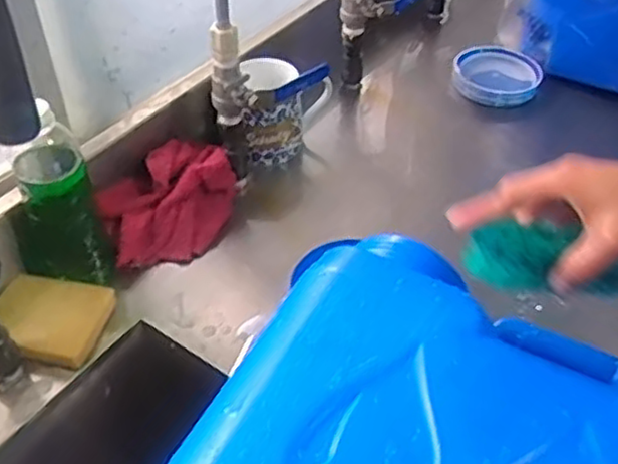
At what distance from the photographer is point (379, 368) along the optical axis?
44.9 centimetres

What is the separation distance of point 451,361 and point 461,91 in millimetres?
600

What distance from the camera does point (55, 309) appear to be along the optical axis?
0.67m

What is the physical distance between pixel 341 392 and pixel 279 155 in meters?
0.46

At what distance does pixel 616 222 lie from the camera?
1.424 ft

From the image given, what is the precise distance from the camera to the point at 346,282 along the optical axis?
50.3 centimetres

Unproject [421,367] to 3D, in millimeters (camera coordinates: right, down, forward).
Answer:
(71, 83, 445)

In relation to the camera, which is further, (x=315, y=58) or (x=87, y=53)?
(x=315, y=58)

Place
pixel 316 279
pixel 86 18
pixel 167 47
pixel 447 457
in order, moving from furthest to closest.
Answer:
pixel 167 47, pixel 86 18, pixel 316 279, pixel 447 457

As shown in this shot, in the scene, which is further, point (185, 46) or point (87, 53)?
point (185, 46)

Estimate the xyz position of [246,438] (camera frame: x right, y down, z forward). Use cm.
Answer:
(-3.5, 11.6, 41.9)

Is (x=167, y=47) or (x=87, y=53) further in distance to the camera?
(x=167, y=47)

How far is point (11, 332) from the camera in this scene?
65.5 centimetres

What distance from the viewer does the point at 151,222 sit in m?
0.75

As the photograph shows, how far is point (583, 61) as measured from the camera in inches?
36.88

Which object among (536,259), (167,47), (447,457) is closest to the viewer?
(447,457)

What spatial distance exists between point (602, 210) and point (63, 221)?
0.49 m

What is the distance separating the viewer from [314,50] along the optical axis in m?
0.93

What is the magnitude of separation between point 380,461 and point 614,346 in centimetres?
42.9

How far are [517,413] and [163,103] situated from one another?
0.52 m

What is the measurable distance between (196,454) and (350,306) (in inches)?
5.23

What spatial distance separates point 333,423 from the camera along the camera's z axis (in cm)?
42.5

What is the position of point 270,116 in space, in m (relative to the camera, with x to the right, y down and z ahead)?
(-0.043, -0.134, 0.809)
